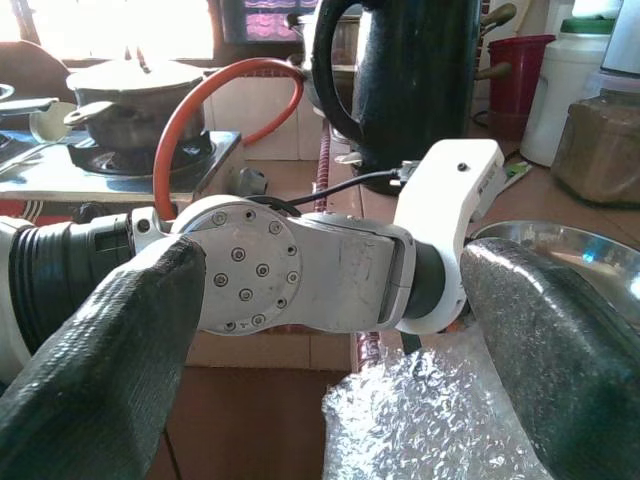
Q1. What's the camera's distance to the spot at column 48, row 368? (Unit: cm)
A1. 5.5cm

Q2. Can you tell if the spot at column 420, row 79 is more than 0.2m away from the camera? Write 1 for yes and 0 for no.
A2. 1

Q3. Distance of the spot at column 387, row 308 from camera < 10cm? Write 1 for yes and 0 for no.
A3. 0

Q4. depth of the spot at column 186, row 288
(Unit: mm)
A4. 88mm

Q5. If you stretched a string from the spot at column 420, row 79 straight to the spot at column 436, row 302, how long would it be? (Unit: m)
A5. 0.325m

